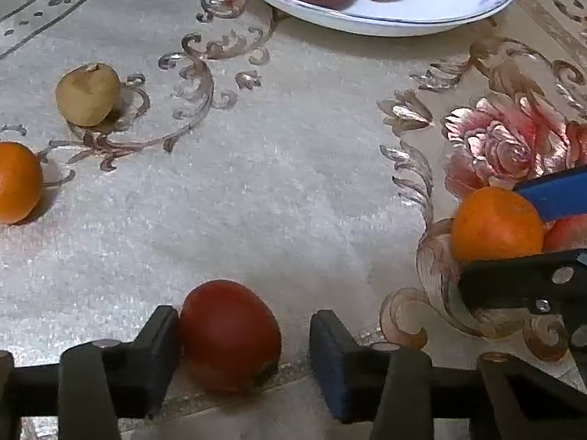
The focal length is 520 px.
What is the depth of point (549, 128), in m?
0.219
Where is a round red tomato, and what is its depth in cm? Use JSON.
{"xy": [230, 337], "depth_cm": 13.5}
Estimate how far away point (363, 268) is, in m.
0.180
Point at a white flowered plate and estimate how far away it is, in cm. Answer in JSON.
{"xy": [482, 12], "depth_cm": 21.4}
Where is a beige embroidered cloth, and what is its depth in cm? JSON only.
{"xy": [240, 171], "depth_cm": 20.4}
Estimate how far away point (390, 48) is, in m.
0.249
